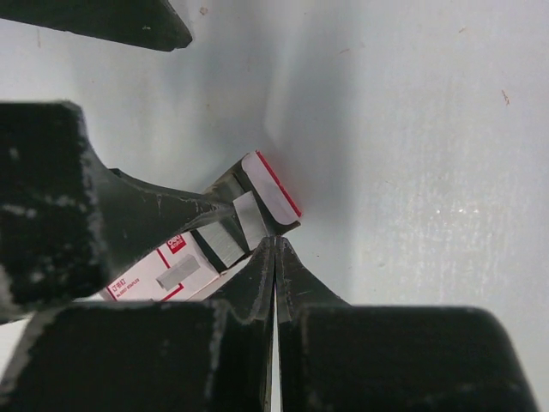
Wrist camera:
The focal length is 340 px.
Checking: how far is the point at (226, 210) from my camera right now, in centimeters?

15.1 centimeters

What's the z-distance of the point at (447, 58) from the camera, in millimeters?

141 millimeters

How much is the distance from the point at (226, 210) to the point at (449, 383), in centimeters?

12.8 centimeters

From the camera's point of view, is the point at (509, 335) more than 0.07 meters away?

yes

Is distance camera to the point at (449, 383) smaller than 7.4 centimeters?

yes

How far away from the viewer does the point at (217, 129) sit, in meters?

0.172 meters

